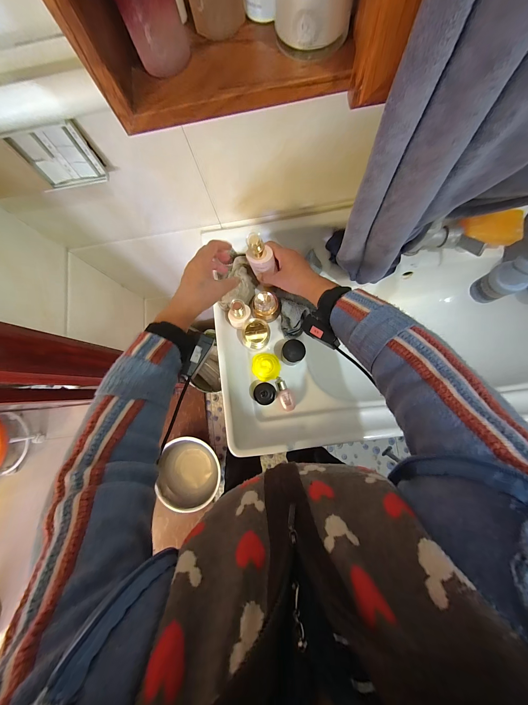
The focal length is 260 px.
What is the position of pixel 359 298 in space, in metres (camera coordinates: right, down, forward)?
(0.136, -0.077, 0.364)

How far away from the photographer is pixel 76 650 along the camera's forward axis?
0.14m

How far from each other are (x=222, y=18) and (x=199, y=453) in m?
1.35

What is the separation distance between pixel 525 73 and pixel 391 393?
283mm

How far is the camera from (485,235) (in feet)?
1.84

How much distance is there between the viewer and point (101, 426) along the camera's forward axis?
0.903 feet

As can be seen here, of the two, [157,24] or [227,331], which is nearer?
[157,24]

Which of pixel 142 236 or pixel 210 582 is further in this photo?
pixel 142 236

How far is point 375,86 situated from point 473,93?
0.226 feet

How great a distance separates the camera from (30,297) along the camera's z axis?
0.47m

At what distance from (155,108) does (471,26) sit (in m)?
0.23

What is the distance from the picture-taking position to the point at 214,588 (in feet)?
0.57

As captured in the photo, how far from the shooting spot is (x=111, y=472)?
0.849 ft

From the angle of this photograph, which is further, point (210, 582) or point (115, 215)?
point (115, 215)

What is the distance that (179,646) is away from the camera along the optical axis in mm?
144

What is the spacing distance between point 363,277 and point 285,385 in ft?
0.91

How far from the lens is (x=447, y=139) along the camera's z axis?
0.21 meters

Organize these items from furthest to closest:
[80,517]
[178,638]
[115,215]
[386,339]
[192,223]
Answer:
[192,223]
[115,215]
[386,339]
[80,517]
[178,638]

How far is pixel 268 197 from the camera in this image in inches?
19.58

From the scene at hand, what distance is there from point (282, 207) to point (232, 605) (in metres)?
0.59

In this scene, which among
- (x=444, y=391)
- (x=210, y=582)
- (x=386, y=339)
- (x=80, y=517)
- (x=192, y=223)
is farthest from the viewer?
(x=192, y=223)

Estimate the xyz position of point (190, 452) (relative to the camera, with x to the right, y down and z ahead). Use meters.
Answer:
(-0.366, 0.500, 1.281)

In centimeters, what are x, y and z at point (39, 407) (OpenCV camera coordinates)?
(-127.4, 31.3, 145.2)
